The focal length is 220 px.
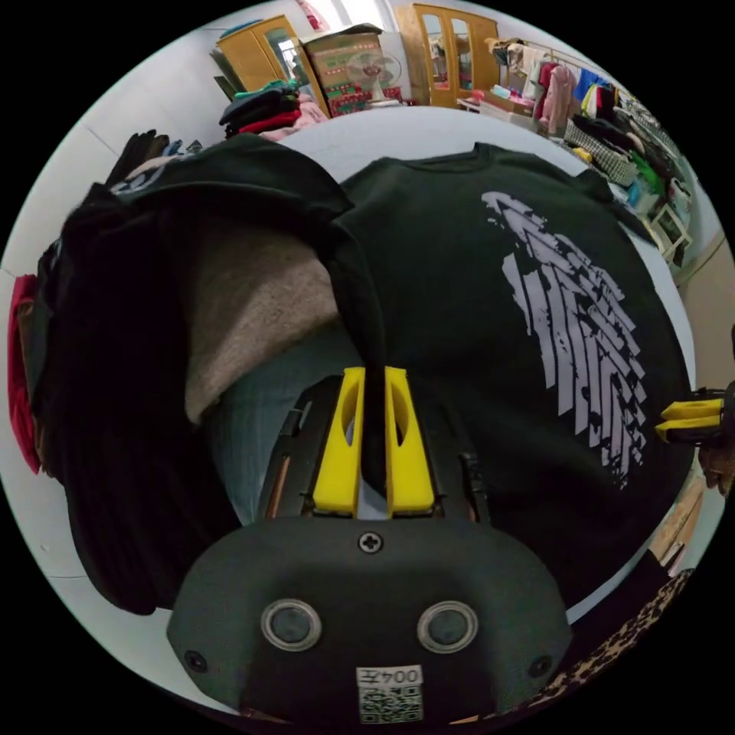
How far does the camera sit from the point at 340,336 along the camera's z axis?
0.677ft

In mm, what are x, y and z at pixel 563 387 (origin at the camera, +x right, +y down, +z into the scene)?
(183, 13, 154)

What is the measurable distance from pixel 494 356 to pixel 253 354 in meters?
0.190

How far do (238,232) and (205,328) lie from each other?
70 mm

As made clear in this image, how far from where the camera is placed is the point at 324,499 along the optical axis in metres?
0.062

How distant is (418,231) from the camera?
0.213 m

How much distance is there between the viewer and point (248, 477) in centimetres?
19.6

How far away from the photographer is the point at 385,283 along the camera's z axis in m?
0.201

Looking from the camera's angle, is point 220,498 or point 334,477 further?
point 220,498

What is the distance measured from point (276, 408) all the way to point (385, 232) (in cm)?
22.6

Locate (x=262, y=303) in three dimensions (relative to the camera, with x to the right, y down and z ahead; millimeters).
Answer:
(-67, -44, 123)

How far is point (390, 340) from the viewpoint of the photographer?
0.633ft

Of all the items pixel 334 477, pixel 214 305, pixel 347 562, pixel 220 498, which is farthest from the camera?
pixel 220 498

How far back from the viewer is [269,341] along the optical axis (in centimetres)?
12.7

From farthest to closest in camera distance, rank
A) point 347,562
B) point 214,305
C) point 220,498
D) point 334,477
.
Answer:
point 220,498, point 214,305, point 334,477, point 347,562

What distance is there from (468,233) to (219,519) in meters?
0.428

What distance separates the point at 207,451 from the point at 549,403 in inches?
14.56

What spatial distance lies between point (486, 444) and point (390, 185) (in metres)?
0.328

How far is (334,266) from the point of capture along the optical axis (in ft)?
0.454

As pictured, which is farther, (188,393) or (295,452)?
(188,393)

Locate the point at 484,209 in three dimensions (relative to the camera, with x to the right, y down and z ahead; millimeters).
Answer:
(147, -210, 205)

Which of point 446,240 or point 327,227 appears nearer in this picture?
point 327,227

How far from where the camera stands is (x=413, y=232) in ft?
0.701
